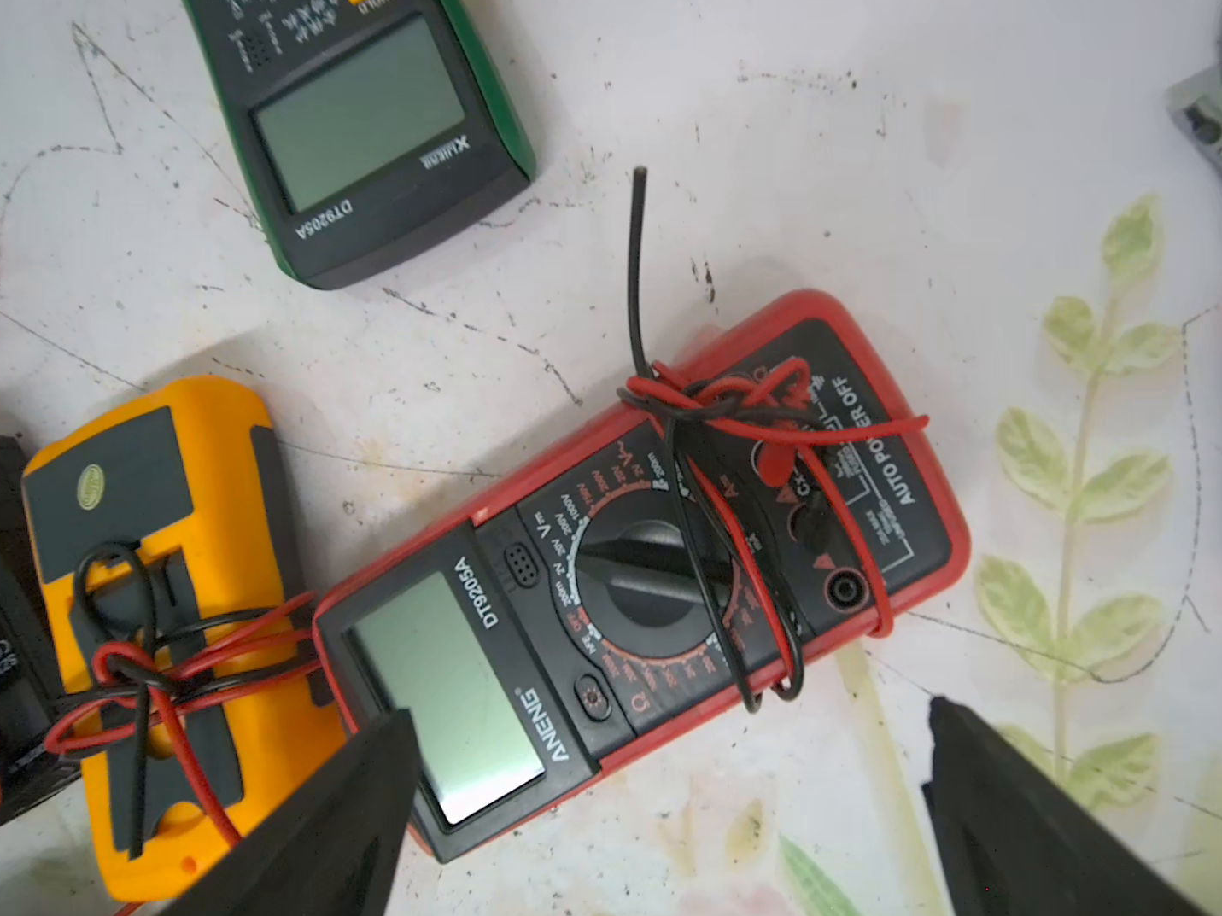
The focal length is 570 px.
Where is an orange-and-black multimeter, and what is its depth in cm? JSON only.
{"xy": [160, 513], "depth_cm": 17.3}
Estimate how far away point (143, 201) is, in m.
0.213
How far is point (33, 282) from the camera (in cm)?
21.8
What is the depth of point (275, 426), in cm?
20.8
